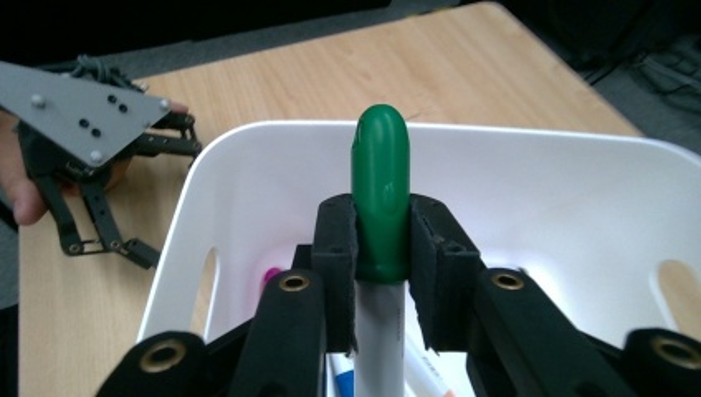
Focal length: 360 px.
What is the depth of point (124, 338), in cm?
25.5
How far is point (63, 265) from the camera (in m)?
0.278
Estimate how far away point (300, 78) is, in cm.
40.4
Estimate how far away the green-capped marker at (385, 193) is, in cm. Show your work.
Physical size ≈ 1.5 cm
Edge pixels: (352, 193), (409, 193)
Size in the image = 409 − 352 = 57 px
Depth = focal length × physical size / size in the image = 360 × 1.5 / 57 = 9.5 cm
